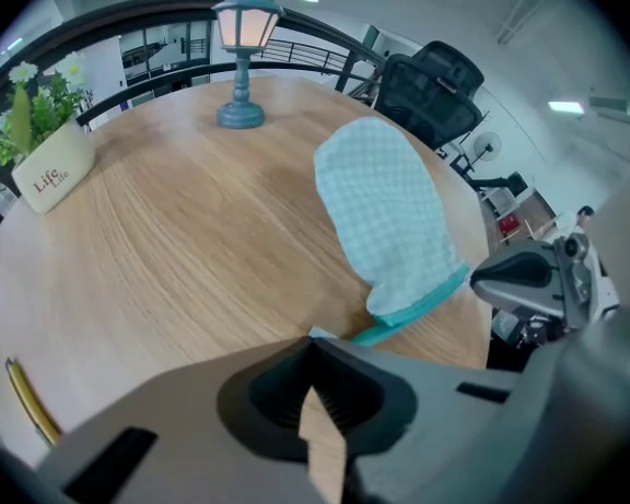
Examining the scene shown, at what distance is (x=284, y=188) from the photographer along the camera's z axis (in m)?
0.156

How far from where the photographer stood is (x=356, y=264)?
5.18 inches

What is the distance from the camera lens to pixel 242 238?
0.394 feet

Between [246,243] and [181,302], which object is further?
[246,243]

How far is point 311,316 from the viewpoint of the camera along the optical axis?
0.109m

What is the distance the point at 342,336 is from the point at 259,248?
0.089 meters

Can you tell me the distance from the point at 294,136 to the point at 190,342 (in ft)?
0.868

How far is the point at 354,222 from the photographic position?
5.20 inches

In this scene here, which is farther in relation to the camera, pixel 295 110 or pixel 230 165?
pixel 295 110

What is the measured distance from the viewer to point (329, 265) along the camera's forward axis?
0.131 m

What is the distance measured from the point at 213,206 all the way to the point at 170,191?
5.1 cm

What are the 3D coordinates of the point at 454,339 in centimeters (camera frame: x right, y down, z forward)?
(15.2, 9.5, 13.4)

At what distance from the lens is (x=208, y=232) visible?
0.375 ft

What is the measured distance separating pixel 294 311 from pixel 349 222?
81 millimetres

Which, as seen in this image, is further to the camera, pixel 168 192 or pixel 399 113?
pixel 399 113

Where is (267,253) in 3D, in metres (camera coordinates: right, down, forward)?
(-0.036, 0.001, 0.121)

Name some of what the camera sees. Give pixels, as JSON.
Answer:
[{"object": "pouch", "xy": [392, 221]}]

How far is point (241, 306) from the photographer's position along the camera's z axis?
0.325 feet
